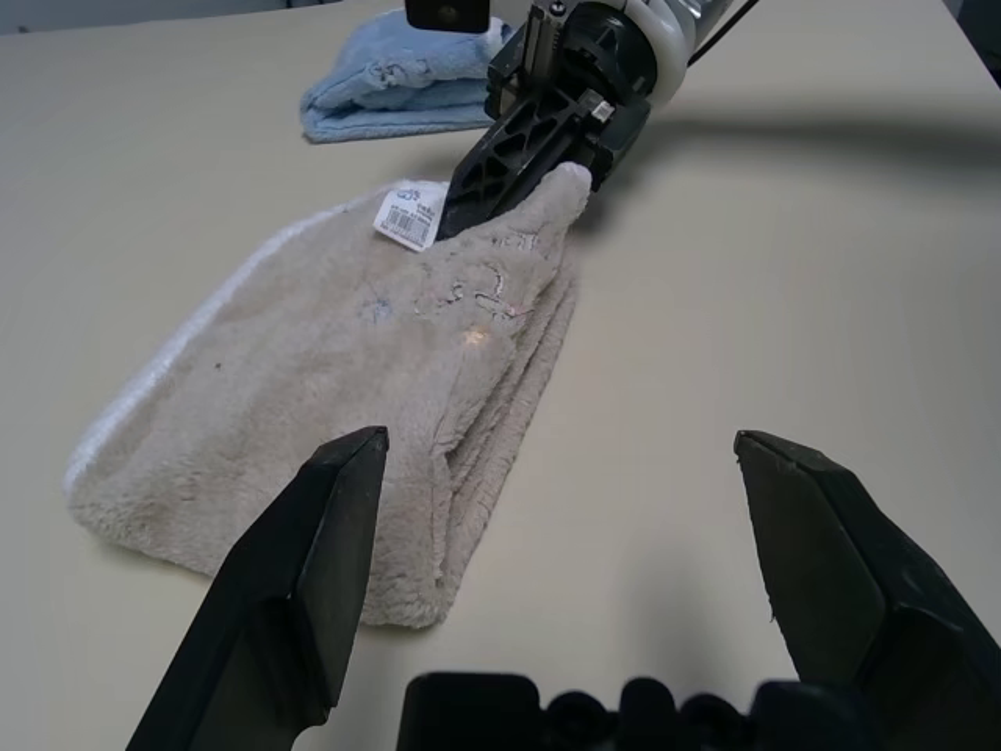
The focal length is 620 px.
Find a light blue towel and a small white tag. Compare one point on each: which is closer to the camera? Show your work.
Light blue towel: at (401, 79), depth ≈ 39.5 cm
Small white tag: at (409, 218), depth ≈ 25.9 cm
Comparison: 25.9 < 39.5
Closer to the camera: small white tag
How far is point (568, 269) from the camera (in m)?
0.28
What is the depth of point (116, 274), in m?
0.35
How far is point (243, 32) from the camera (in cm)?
68.7
